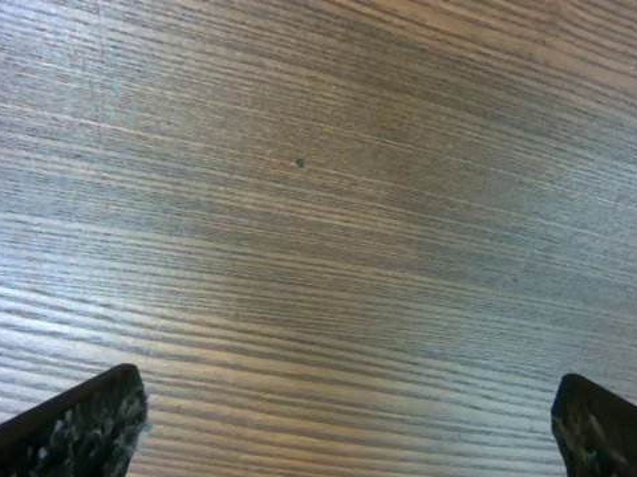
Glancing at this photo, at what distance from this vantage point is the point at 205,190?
0.510ft

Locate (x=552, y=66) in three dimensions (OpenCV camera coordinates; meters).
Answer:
(0.086, -0.063, 0.150)

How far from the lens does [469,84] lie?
0.491 ft

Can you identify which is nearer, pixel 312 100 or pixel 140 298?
pixel 312 100

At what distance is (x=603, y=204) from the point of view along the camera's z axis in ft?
0.562

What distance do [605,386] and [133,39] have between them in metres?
0.257

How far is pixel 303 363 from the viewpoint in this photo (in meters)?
0.185

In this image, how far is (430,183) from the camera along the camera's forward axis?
162mm

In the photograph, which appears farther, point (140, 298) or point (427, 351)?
point (427, 351)

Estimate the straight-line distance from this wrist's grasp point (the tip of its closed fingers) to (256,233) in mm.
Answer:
82

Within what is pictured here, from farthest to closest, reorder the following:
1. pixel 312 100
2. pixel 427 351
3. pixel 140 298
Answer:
1. pixel 427 351
2. pixel 140 298
3. pixel 312 100

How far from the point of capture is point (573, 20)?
0.475 ft

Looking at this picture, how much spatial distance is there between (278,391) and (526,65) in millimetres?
164

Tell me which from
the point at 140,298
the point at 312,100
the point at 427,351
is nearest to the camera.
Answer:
the point at 312,100

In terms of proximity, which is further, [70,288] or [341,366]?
[341,366]

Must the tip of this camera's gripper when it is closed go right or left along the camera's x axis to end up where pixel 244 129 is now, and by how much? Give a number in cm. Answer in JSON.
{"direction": "left", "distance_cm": 3.2}

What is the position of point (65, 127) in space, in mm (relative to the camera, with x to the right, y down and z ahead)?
(-81, -36, 145)

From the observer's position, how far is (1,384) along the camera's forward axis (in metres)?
0.176

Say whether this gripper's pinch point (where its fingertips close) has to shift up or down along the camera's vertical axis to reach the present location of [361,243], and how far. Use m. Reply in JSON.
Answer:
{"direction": "up", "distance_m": 0.032}

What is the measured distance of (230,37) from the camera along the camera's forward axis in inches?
5.48

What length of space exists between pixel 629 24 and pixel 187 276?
18.8 cm

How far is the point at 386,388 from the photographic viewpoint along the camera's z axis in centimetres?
19.4

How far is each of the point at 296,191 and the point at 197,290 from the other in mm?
54

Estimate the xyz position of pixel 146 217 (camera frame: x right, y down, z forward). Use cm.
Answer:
(-6.0, -0.7, 15.7)

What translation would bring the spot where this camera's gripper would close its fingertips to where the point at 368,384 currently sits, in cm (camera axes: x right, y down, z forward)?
(1.5, 3.2, 9.8)

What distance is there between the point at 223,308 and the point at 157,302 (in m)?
0.025

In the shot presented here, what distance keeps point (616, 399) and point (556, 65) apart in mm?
125
